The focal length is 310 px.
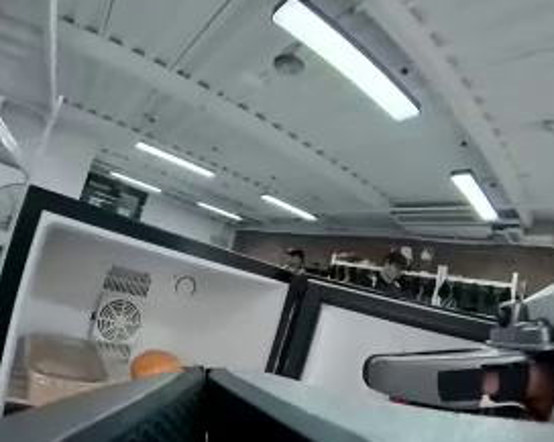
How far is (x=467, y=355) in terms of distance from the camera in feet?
0.602

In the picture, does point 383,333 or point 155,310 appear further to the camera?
point 155,310

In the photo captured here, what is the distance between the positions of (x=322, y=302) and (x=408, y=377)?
0.269 m

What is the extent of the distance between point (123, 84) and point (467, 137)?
11.593 feet

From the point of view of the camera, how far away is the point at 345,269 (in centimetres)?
517.2

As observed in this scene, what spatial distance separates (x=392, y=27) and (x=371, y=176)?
2.682m

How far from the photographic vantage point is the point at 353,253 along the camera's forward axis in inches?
210.03

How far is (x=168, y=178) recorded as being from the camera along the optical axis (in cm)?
472.4

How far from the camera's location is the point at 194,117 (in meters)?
3.445

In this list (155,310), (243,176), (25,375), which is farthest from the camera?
(243,176)

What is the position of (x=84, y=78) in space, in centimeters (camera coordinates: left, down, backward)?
(214.7, -169.7, -288.6)

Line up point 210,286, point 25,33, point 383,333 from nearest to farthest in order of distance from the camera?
point 383,333, point 210,286, point 25,33

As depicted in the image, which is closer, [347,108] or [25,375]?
[25,375]

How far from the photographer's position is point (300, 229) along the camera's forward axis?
5.679m

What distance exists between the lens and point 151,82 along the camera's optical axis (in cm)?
259.8

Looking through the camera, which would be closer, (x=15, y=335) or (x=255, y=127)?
(x=15, y=335)

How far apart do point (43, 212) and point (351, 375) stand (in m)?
0.454

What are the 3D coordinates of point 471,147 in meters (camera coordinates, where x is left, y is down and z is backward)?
(-1.895, -0.685, -2.841)

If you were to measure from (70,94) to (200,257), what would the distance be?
14.039ft

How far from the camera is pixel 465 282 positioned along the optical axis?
399.0 centimetres

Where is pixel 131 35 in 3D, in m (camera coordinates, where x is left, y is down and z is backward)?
(1.177, -1.628, -2.195)

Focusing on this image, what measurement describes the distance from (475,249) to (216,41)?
4.329 metres

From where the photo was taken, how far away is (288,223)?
5595 millimetres
